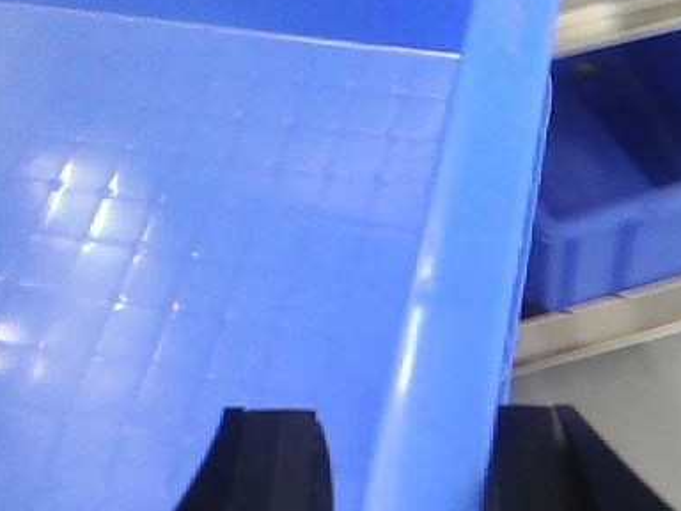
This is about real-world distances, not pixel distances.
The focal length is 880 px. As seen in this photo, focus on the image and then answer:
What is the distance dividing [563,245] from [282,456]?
849mm

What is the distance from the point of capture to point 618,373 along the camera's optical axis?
111.1cm

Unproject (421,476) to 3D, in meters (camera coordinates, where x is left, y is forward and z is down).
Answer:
(-0.010, 0.112, 0.028)

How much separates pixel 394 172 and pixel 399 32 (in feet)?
0.177

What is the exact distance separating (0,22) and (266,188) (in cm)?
14.1

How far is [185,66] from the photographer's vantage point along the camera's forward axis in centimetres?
34.6

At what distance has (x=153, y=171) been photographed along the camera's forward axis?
341 millimetres

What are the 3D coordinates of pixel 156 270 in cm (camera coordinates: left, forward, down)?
(6.5, 31.7, 0.5)

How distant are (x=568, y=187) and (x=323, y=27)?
2.712ft

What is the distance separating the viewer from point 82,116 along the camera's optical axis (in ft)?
1.161

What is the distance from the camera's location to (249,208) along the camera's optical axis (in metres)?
0.323

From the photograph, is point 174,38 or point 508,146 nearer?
point 508,146

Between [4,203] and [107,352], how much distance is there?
0.083 meters

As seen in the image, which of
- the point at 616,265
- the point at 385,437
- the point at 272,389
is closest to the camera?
the point at 385,437

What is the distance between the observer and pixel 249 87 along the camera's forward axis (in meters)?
0.338

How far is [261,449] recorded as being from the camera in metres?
0.103

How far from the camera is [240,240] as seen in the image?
317 mm

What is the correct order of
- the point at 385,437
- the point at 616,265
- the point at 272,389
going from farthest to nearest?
the point at 616,265 > the point at 272,389 > the point at 385,437

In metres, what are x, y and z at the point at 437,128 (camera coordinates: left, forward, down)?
(-0.040, 0.362, -0.053)

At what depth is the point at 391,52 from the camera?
1.115 ft

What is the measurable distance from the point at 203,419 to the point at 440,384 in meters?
0.204

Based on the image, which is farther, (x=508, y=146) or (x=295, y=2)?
(x=295, y=2)

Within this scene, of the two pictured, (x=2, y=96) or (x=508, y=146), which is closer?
(x=508, y=146)
